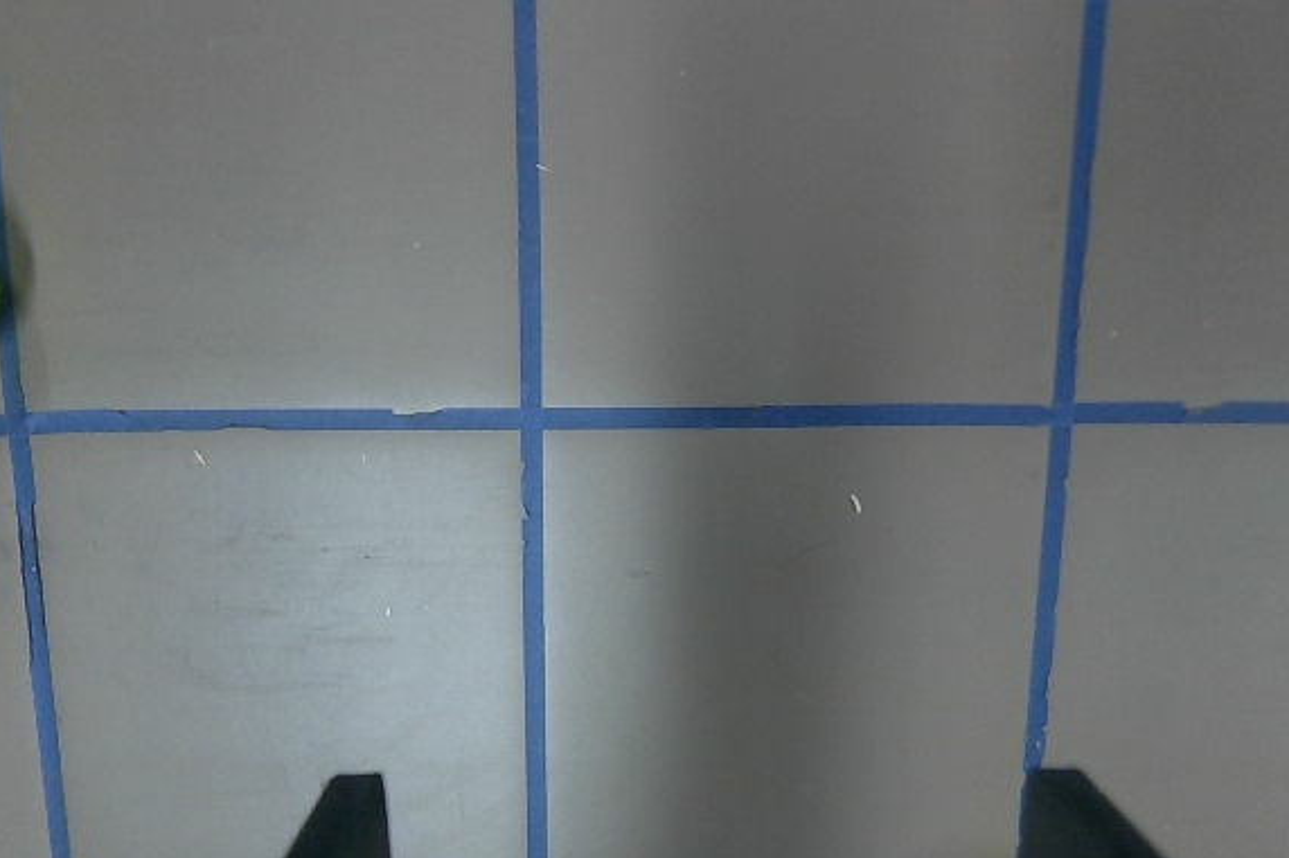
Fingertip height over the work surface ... 33 cm
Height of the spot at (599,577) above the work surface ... 0 cm
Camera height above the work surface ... 48 cm
